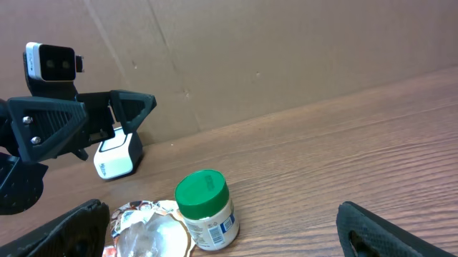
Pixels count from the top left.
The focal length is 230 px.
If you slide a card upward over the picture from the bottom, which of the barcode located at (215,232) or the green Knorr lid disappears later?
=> The green Knorr lid.
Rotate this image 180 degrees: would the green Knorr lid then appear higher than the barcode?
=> No.
